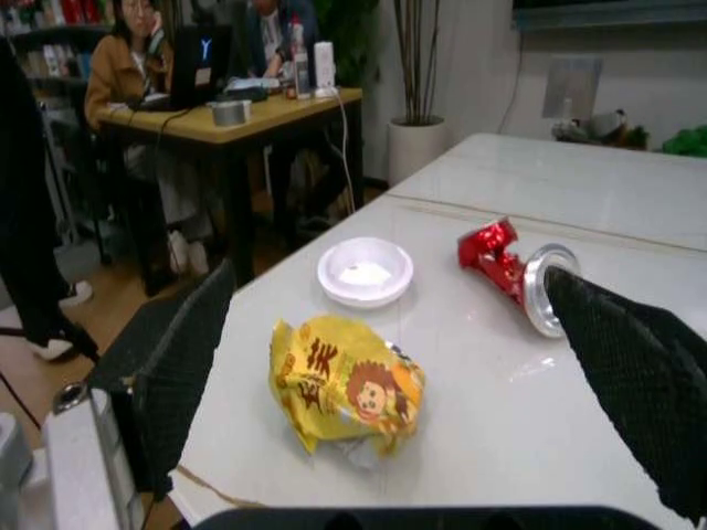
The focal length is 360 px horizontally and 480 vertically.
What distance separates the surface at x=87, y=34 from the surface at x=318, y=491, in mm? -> ~2850 mm
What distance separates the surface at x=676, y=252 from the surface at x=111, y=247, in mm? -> ~2567 mm
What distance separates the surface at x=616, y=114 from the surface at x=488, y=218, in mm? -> ~1726 mm
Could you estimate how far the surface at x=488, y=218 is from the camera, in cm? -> ~44.8 cm
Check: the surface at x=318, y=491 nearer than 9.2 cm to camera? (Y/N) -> N
